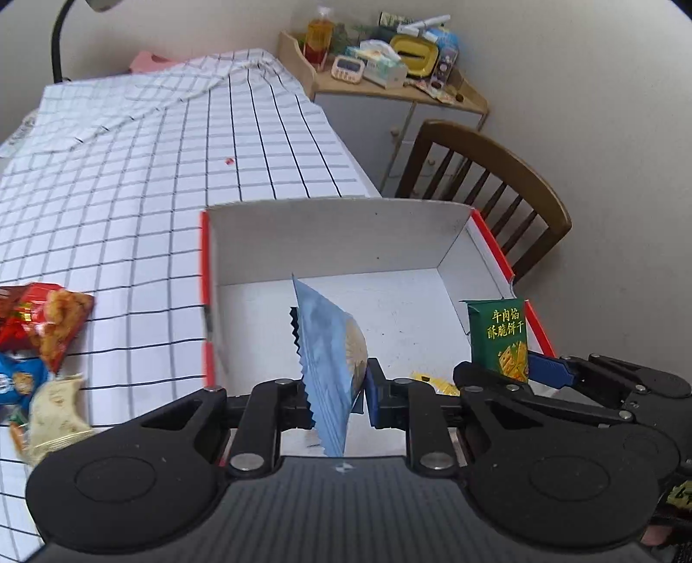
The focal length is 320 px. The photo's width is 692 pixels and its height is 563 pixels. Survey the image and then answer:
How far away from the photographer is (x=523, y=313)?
185 millimetres

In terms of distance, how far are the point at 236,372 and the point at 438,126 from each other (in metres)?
0.728

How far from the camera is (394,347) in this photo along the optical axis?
340mm

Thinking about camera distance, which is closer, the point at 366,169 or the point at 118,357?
the point at 118,357

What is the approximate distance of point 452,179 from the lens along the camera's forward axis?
2.788ft

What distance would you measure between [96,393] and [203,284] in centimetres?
17.7

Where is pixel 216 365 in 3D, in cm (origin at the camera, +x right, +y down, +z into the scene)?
(-8.2, 5.0, 19.5)

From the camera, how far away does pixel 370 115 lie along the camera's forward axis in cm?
76.3

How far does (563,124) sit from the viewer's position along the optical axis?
654mm

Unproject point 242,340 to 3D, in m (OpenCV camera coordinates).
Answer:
(-0.099, 0.051, 0.306)

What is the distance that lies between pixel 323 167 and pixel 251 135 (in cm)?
15.8

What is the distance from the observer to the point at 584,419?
10.5 cm

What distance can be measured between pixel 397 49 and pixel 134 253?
35.46 inches

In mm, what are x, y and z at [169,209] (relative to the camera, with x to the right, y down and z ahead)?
(-233, -106, 382)

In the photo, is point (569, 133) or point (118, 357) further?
point (569, 133)

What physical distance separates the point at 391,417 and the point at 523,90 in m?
1.045

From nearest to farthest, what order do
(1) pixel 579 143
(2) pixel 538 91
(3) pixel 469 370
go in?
(3) pixel 469 370 → (1) pixel 579 143 → (2) pixel 538 91

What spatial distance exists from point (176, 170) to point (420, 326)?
420 mm

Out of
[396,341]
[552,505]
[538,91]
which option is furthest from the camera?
[538,91]

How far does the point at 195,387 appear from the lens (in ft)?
0.882

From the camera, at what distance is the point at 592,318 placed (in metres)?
0.712

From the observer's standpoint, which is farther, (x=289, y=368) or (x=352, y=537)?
(x=289, y=368)

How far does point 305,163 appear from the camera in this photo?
1.635 feet
